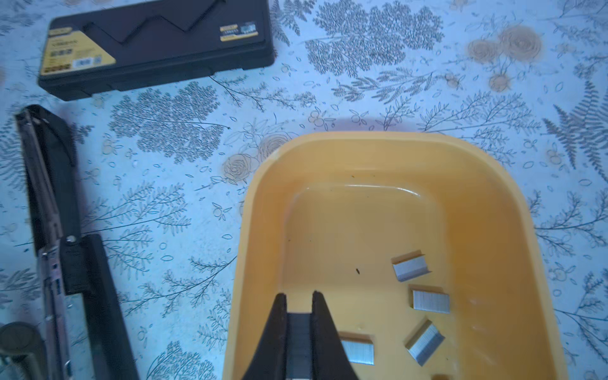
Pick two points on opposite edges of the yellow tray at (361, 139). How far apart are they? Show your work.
Actual span ~ 16.3 cm
Opposite edges: (237, 256), (540, 256)
Span in pixels = 540 - 237 = 303 px
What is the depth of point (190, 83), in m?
0.237
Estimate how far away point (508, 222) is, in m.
0.126
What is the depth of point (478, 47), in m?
0.227
